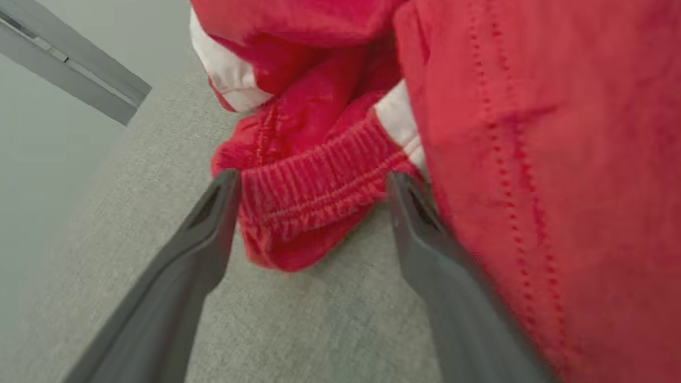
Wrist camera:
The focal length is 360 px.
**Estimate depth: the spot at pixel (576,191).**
I'd estimate 7.4 centimetres.

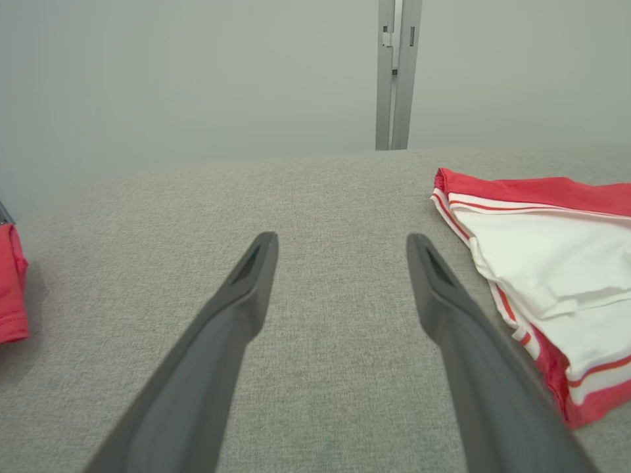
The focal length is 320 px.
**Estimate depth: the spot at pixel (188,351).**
I'd estimate 6.5 centimetres.

